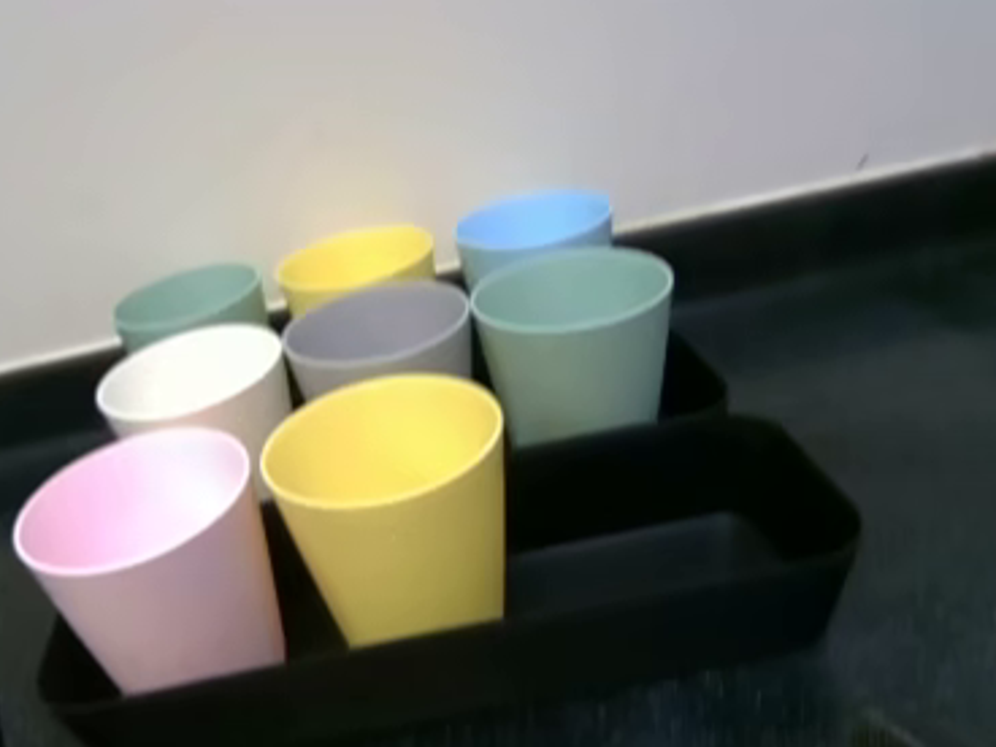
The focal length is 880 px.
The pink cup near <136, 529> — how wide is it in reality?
2.6 in
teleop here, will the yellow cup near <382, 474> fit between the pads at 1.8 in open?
No
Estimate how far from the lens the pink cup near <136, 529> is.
11.9 in
